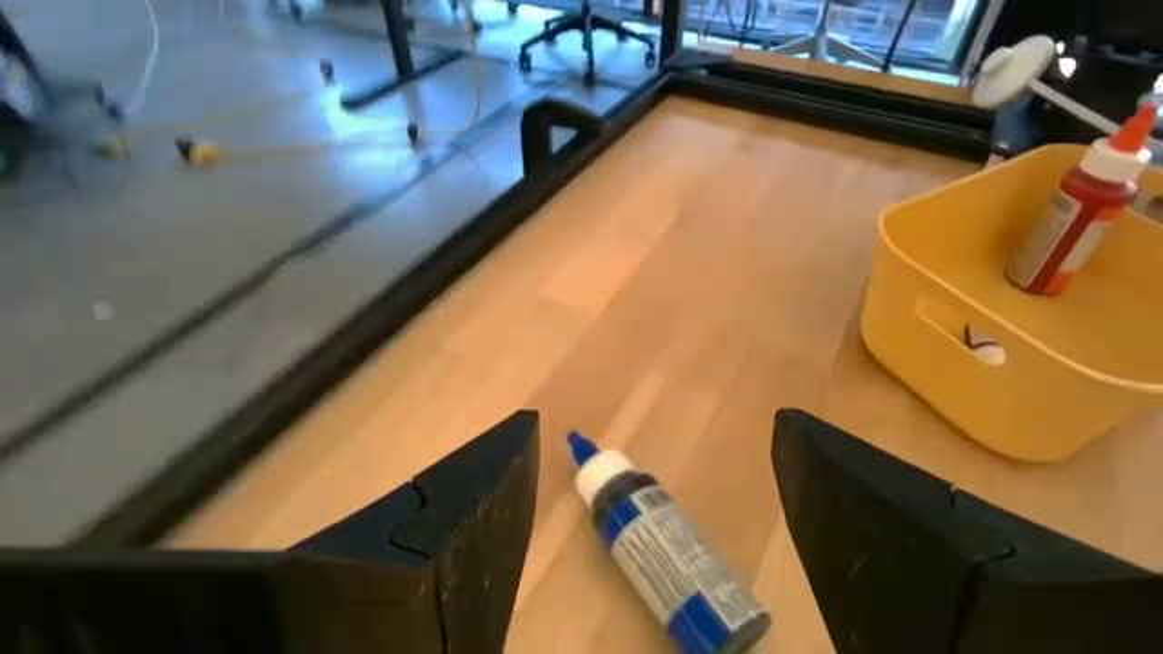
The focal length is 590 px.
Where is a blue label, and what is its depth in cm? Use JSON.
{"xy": [664, 544], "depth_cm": 23.1}
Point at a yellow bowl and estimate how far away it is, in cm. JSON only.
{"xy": [991, 327], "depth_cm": 25.8}
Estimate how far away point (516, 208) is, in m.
0.439
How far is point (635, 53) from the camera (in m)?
2.873
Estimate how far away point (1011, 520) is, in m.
0.064
